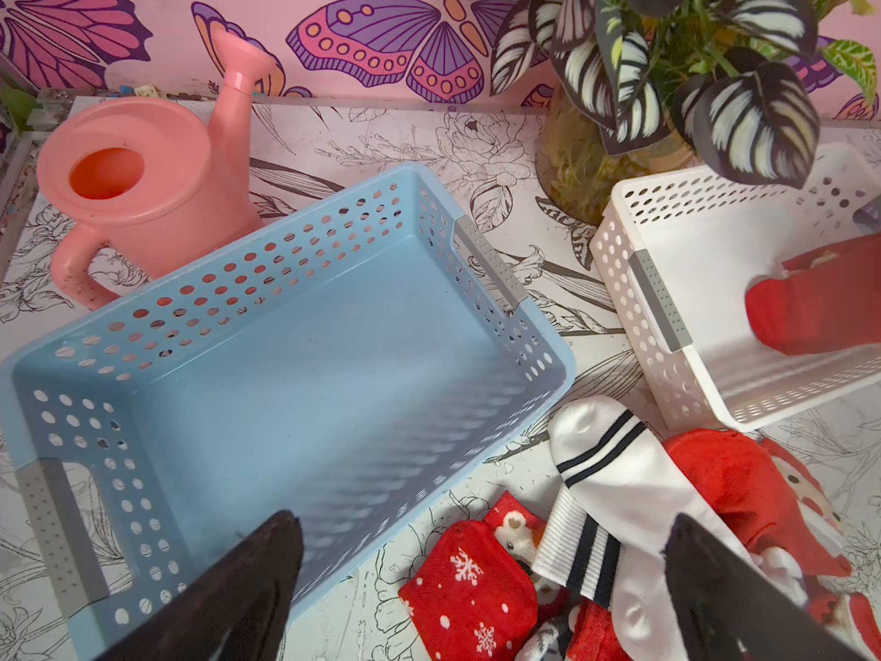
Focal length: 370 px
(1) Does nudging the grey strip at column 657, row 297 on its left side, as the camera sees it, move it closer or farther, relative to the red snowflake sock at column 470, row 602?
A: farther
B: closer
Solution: A
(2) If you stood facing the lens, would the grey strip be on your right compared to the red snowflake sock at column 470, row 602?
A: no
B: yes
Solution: A
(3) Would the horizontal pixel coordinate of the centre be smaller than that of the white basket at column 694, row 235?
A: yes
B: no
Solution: A
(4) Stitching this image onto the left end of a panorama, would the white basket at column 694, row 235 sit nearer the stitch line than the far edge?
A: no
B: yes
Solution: B
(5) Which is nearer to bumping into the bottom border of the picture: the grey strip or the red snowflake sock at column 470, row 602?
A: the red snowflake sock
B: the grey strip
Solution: A
